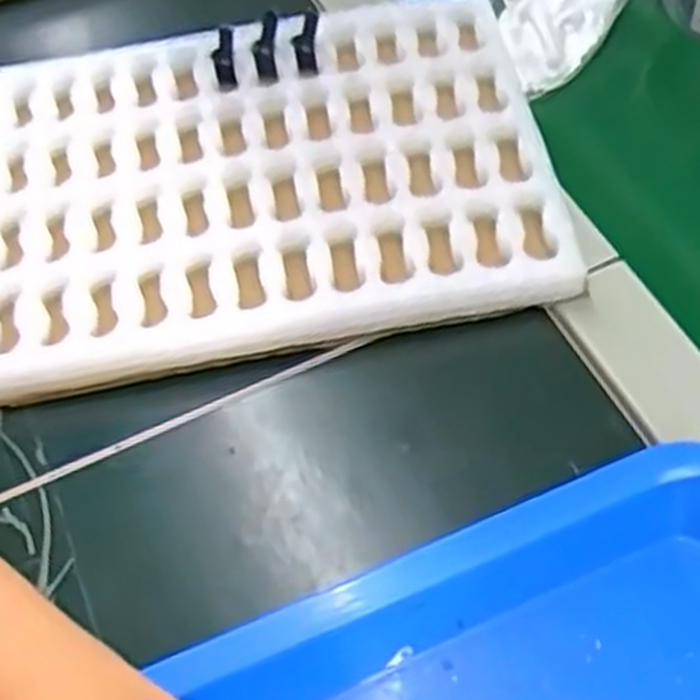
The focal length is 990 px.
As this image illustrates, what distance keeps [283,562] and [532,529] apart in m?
0.095

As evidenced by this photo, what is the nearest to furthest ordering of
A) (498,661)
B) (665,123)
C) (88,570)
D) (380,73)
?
(498,661)
(88,570)
(380,73)
(665,123)

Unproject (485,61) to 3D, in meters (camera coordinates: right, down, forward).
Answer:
(0.065, -0.139, 0.472)

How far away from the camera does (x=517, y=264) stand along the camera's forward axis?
0.401m

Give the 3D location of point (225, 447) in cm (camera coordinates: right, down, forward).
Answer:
(-4.9, 3.8, 38.9)

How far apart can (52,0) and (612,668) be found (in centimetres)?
47.0

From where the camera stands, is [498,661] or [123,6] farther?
[123,6]

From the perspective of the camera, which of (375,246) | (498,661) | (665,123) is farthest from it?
(665,123)

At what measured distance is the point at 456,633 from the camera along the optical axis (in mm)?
337

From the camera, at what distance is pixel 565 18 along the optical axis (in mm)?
496

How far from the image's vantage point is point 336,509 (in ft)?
1.218

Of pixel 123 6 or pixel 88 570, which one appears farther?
pixel 123 6

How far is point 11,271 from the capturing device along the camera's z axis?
41.7cm

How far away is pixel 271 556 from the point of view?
0.368 metres

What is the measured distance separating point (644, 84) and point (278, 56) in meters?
0.207

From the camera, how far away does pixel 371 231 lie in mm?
412

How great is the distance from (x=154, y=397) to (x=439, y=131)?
0.174m

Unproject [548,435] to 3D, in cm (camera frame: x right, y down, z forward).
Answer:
(7.9, 3.4, 39.2)

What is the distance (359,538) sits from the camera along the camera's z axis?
36.7 centimetres

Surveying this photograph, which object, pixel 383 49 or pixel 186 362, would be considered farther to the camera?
pixel 383 49

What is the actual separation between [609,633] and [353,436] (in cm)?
12.0

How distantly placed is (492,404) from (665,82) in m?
0.253

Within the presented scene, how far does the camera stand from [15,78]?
1.618 feet
